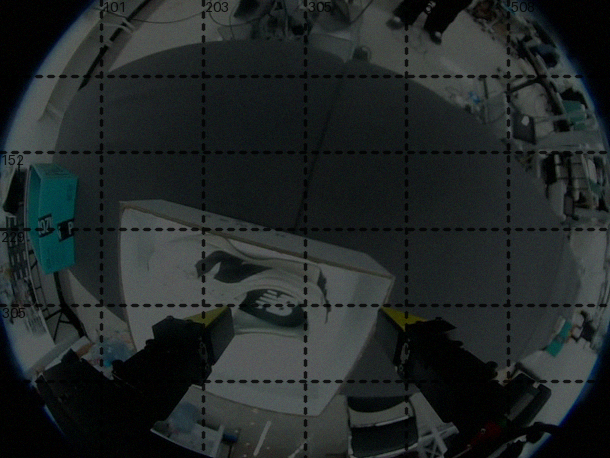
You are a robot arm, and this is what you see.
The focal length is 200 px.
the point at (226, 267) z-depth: 23.9 centimetres
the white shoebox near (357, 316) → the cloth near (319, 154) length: 24.8 centimetres
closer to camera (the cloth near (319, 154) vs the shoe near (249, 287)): the shoe
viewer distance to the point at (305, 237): 30.2 centimetres
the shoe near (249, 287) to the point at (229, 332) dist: 12.0 centimetres
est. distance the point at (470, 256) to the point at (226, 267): 44.3 centimetres
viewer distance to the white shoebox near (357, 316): 27.6 centimetres
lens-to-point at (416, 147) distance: 28.1 centimetres
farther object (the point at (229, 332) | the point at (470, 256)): the point at (470, 256)
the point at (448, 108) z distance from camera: 26.7 centimetres
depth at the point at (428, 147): 28.1 centimetres
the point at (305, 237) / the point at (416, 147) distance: 24.1 centimetres
